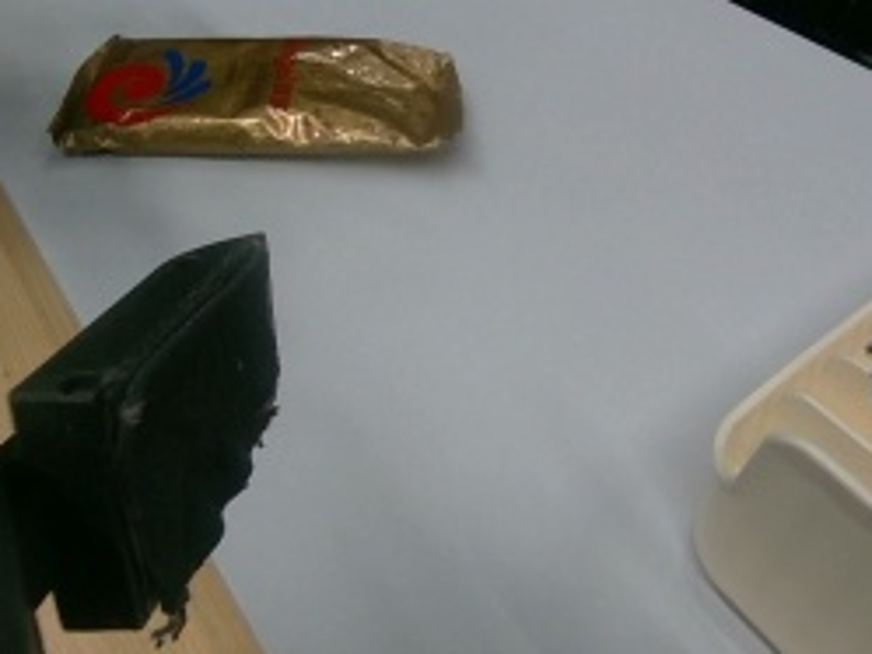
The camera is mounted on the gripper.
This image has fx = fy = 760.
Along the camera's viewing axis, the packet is 37.6 centimeters out.
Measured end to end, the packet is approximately 19.7 centimeters.
